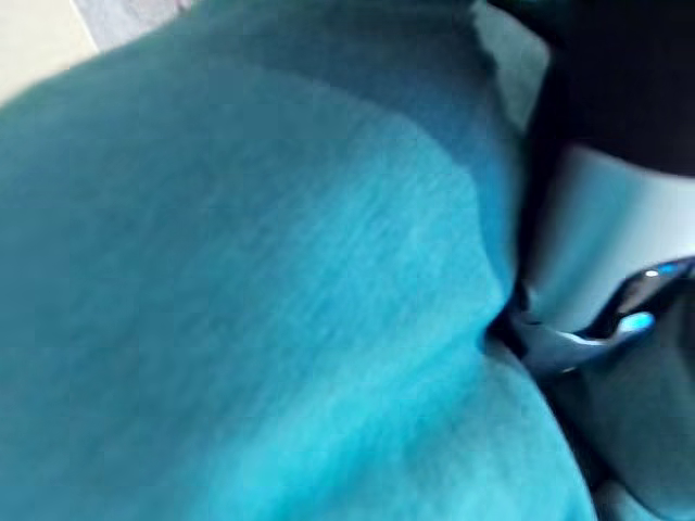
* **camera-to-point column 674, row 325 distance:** 3 inches
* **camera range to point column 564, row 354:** 3 inches
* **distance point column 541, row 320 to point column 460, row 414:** 1 inch
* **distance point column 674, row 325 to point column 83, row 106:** 5 inches
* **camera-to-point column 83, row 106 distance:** 2 inches
